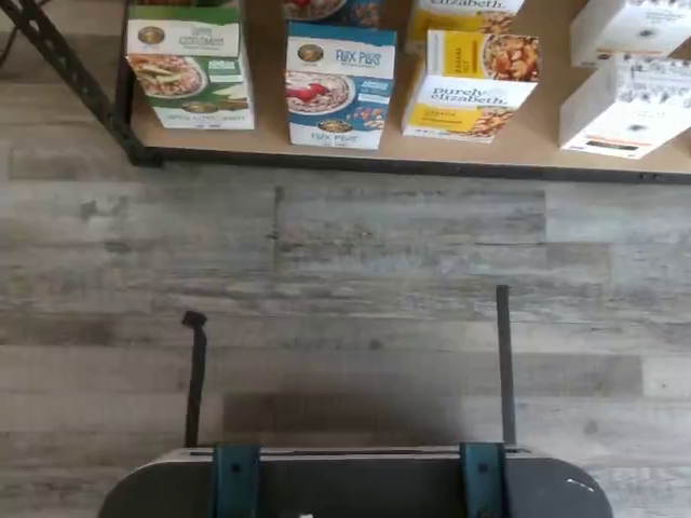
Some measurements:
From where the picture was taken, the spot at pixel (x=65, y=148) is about 99.8 cm away.
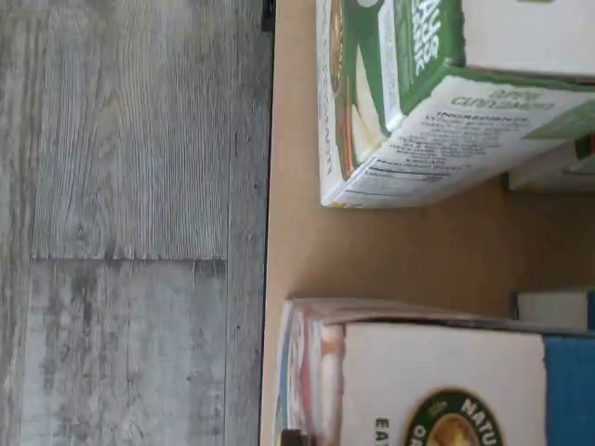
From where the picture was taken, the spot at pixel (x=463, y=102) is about 14.0 cm away.
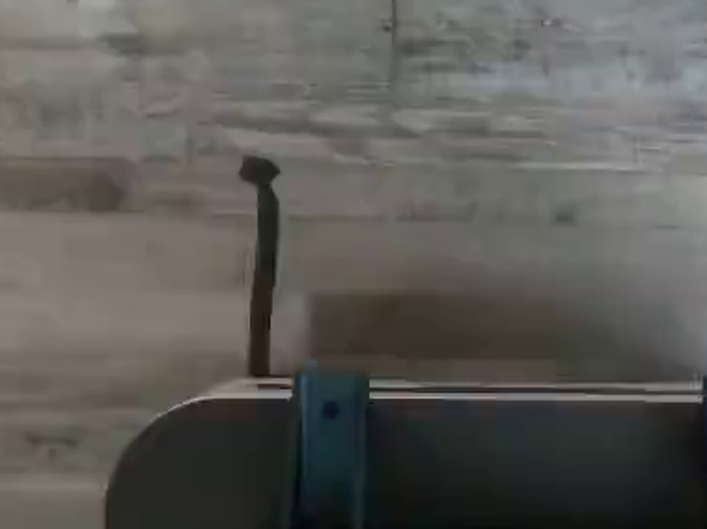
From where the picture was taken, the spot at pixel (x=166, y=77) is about 101.2 cm away.
